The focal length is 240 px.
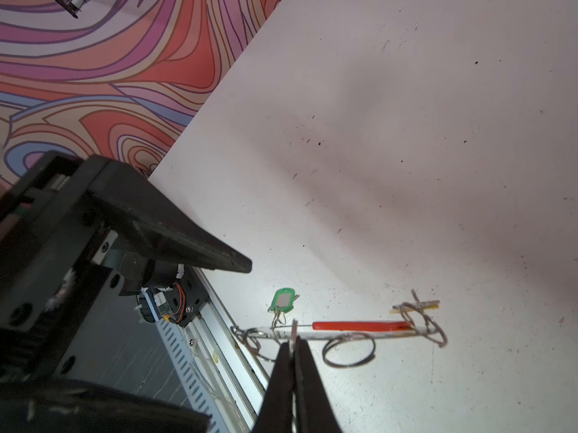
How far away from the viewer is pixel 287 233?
0.40m

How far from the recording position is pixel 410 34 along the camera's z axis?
1.342 feet

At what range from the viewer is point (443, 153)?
336 millimetres

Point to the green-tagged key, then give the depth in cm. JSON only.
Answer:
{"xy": [282, 298], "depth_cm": 37.3}

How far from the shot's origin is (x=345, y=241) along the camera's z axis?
358mm

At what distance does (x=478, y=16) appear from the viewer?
0.37 metres

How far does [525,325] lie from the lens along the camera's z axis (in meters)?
0.26

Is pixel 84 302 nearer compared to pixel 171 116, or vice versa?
pixel 84 302

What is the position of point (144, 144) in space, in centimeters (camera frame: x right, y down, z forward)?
(-36.5, -17.1, 61.6)

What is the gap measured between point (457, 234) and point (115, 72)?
26.55 inches

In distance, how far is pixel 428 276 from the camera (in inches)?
11.98

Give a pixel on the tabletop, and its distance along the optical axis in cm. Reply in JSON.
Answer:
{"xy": [445, 149], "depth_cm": 33.6}

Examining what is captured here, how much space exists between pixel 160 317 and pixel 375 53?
0.59 meters

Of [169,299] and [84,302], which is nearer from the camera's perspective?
[84,302]

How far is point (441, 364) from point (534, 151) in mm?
265

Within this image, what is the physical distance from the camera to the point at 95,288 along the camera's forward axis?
0.13m

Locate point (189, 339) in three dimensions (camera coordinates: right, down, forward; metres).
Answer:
(-0.171, 0.196, 0.417)

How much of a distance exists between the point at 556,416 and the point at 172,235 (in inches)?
14.67
